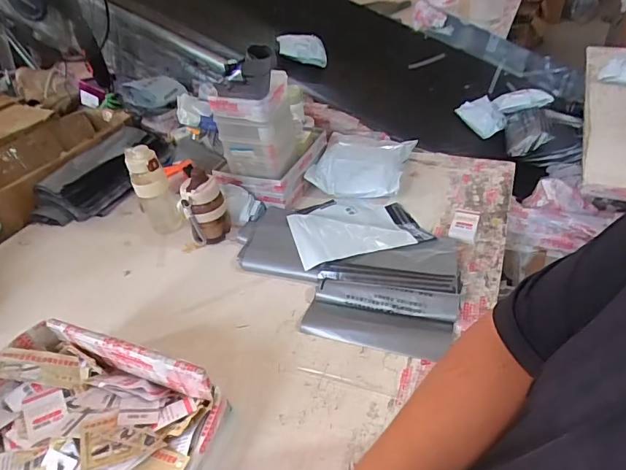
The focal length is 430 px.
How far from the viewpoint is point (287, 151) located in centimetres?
107.4

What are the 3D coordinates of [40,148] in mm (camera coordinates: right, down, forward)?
(-883, -280, 1405)

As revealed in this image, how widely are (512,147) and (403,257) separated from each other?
100.4cm

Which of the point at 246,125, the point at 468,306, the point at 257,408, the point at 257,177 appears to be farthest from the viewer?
the point at 257,177

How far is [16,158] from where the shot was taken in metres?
1.366

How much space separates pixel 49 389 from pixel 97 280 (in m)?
0.323

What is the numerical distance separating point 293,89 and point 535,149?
0.946 m

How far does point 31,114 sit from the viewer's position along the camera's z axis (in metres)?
1.477

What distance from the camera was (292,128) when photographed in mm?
1108

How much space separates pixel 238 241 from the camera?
101.7 centimetres

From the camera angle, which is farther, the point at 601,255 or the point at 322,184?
the point at 322,184

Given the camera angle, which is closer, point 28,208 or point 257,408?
point 257,408

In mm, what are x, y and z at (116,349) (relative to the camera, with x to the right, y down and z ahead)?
(-302, 176, 665)

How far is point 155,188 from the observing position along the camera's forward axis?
997 millimetres

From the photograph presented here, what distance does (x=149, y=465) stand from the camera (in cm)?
56.2

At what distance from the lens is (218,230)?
1.022 meters

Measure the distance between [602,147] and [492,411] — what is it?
1166 mm

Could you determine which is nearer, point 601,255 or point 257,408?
point 601,255

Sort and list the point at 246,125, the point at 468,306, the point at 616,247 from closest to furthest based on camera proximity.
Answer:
1. the point at 616,247
2. the point at 468,306
3. the point at 246,125

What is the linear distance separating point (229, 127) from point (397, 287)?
19.97 inches

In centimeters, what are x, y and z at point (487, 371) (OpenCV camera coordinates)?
(15.4, 12.0, 38.3)

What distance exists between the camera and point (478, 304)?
0.814 m

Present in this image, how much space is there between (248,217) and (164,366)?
1.635 feet
